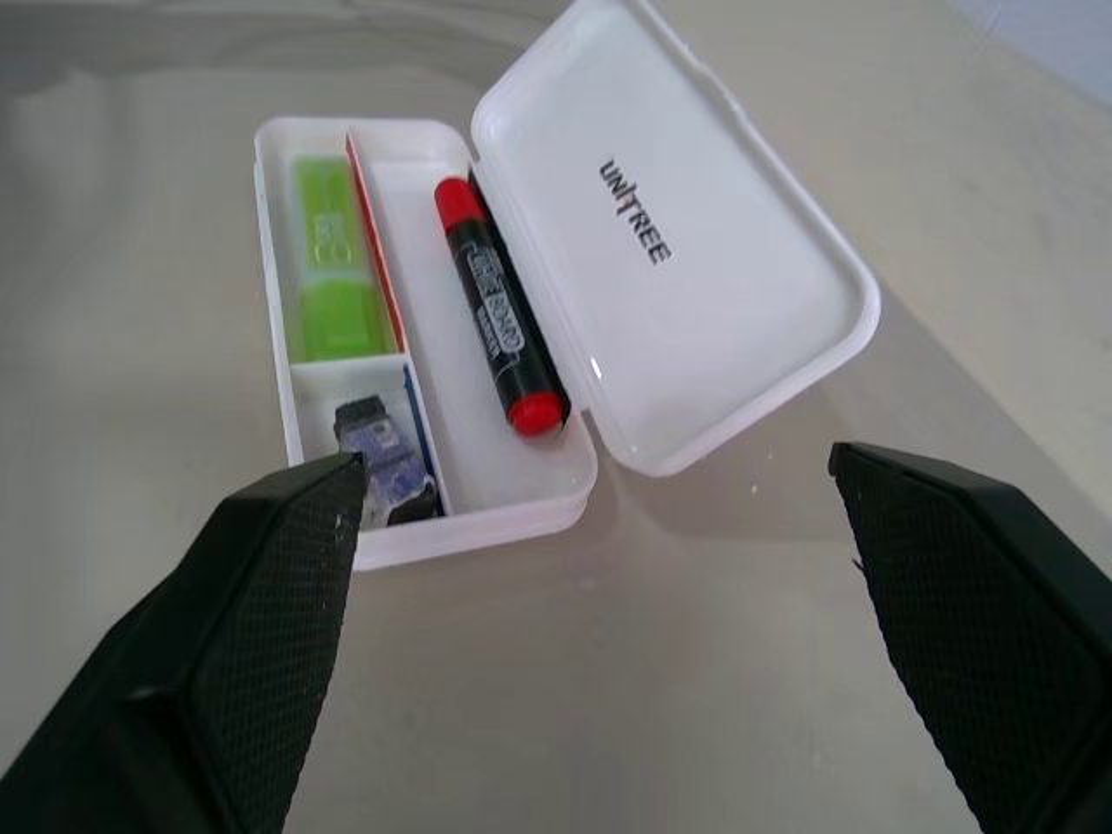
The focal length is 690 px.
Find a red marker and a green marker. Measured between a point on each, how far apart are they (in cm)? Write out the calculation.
Red marker: at (499, 332), depth ≈ 23.4 cm
Green marker: at (332, 244), depth ≈ 24.9 cm
Offset across the image ≈ 7.1 cm
Depth offset = 24.9 − 23.4 = 1.5 cm
Total distance = √(offset across the image² + depth offset²) = √(7.1² + 1.5²) = 7.3 cm
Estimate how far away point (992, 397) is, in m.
0.288
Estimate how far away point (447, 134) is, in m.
0.302
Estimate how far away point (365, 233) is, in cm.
26.1
